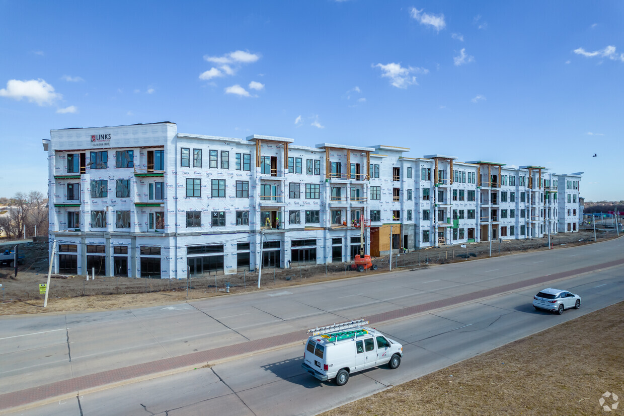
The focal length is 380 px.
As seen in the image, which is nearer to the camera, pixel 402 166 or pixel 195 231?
pixel 195 231

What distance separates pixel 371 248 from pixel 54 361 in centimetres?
4799

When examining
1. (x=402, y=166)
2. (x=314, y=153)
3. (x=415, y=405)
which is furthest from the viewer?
(x=402, y=166)

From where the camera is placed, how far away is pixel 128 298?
31734mm

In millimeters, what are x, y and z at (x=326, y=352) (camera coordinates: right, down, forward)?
(577, 5621, 14750)

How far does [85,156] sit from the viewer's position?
1781 inches

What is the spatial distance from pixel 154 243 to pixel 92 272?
8.22 metres

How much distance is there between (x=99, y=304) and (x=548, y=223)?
7585 centimetres

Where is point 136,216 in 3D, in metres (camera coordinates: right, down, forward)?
(-19.96, 0.95, 43.22)

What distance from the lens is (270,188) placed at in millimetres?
48969

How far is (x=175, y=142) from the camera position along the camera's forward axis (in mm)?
42469

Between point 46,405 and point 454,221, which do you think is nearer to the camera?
point 46,405

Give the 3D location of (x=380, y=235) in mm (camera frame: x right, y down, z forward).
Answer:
(10986, 4386, 60719)

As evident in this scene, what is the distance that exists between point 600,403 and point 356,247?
43662mm

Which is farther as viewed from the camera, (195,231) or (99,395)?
(195,231)

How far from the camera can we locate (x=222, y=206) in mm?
45312

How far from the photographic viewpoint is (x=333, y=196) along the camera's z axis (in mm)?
54750

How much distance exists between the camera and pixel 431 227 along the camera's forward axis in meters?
68.1

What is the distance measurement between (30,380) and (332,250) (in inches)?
1597

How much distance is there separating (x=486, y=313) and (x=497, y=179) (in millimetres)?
59709

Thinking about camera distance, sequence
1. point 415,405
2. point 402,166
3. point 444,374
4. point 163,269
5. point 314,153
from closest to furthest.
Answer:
point 415,405
point 444,374
point 163,269
point 314,153
point 402,166

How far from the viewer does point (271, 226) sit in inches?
1935

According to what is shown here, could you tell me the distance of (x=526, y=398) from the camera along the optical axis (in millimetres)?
13344
